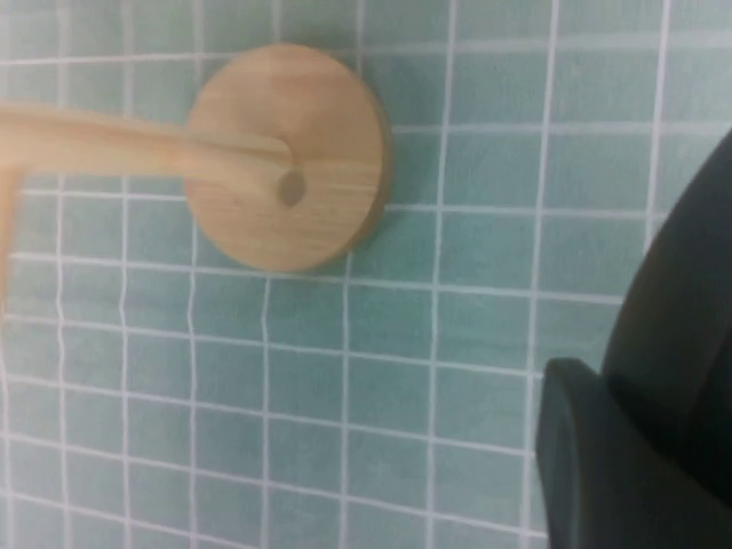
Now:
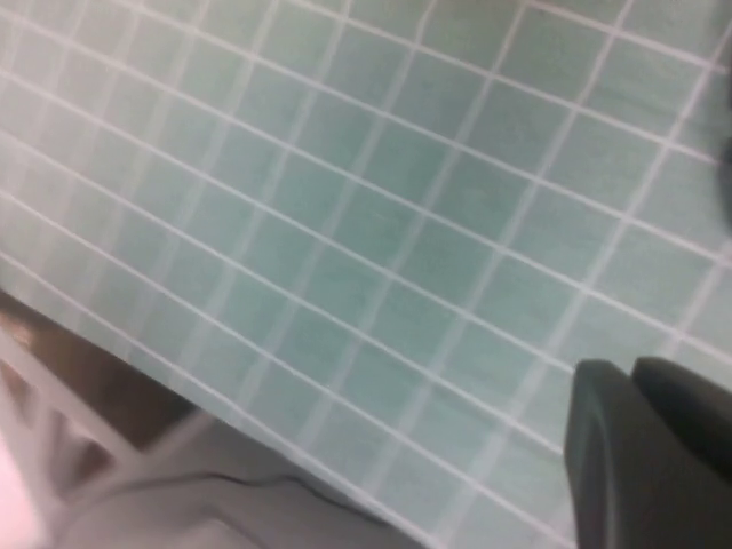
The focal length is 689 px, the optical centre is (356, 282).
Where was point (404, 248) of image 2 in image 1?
[339, 539]
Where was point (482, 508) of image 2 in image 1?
out of view
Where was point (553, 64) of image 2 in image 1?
[396, 325]
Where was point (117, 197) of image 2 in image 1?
out of view
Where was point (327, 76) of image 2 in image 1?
[202, 395]
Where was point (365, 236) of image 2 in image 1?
[299, 537]
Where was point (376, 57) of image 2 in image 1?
[239, 365]
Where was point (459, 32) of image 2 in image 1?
[301, 320]
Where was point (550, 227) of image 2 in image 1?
[462, 478]
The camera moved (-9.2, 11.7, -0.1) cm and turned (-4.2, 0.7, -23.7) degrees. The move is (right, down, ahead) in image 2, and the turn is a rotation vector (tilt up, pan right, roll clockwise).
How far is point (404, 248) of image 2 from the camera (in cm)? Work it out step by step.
Match in image 1: (339, 539)
Lens distortion: small
Corrected for the turn = (339, 539) rotated by (4.2, -0.7, 23.7) degrees = (242, 455)
Shift in y = 455 − 248 = 207 px
Pixels from centre = 455 − 282 = 173 px
Depth = (focal length × move down − pixels from centre × move ahead) ÷ shift = (689 × 11.7 − 173 × (-0.1)) ÷ 207 = (8061.3 − (-17.3)) ÷ 207 = 8078.6 ÷ 207 = 39.0 cm
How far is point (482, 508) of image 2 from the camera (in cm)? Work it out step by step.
Match in image 1: out of view, so can't triangulate
Depth ≈ 37.4 cm
